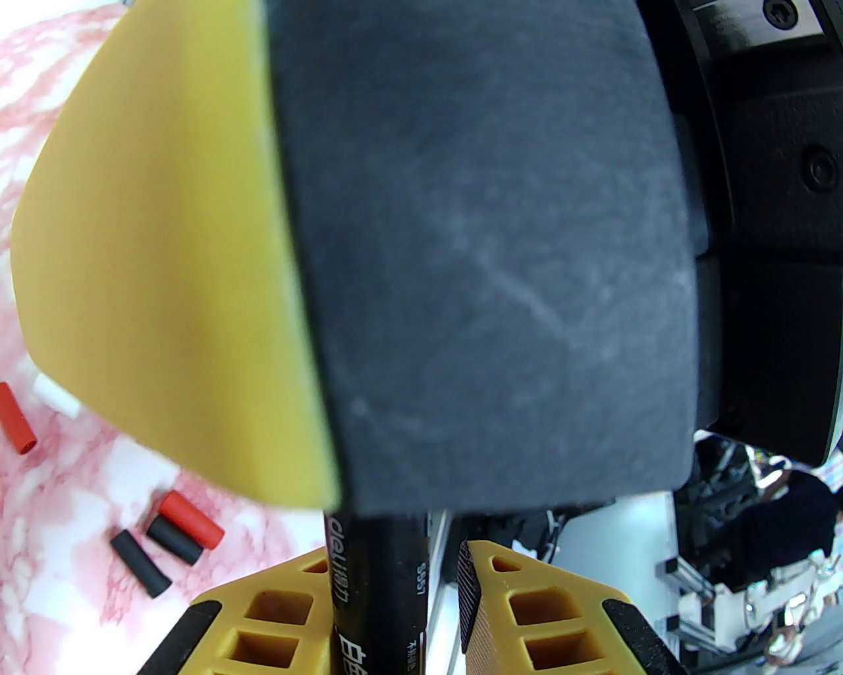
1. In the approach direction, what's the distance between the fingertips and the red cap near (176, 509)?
80 millimeters.
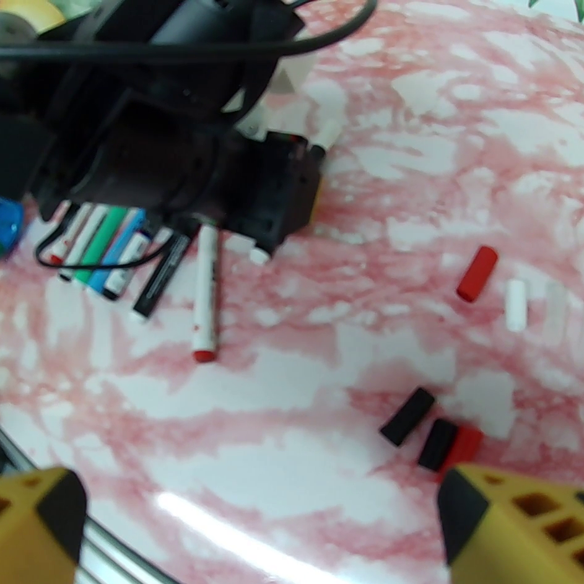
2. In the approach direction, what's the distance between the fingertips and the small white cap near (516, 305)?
140 millimeters.
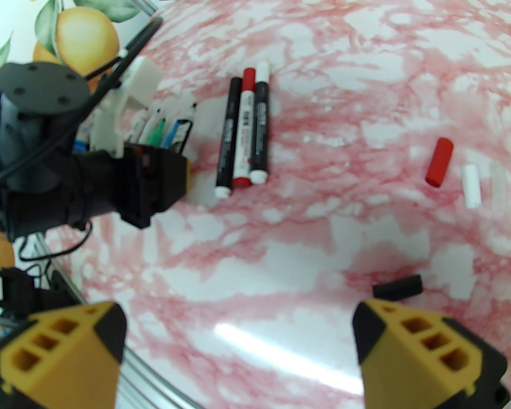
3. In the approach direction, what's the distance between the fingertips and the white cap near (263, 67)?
252 millimeters.
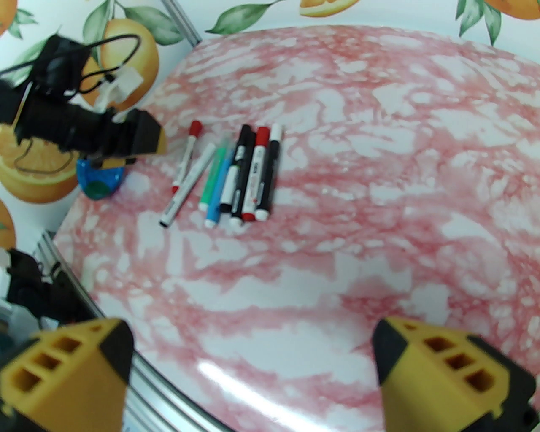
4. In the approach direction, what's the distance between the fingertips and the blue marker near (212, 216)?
245 millimeters.
